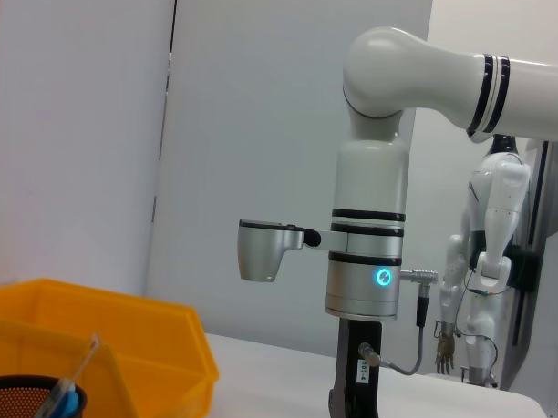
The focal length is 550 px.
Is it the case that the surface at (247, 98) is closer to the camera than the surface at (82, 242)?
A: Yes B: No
B: No
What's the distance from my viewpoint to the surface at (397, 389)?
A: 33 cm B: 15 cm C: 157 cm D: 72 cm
D: 72 cm
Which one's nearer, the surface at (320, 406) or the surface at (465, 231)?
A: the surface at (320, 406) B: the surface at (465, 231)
A: the surface at (320, 406)
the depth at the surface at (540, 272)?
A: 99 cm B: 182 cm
B: 182 cm
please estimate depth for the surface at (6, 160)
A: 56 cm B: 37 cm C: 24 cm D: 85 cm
A: 56 cm
